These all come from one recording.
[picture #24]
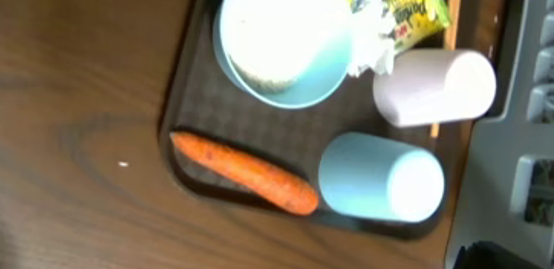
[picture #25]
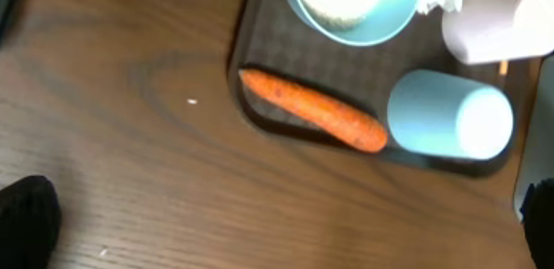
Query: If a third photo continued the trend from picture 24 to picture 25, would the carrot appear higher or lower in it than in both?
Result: higher
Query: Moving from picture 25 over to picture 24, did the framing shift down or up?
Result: up
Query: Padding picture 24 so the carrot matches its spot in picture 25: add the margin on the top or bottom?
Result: bottom
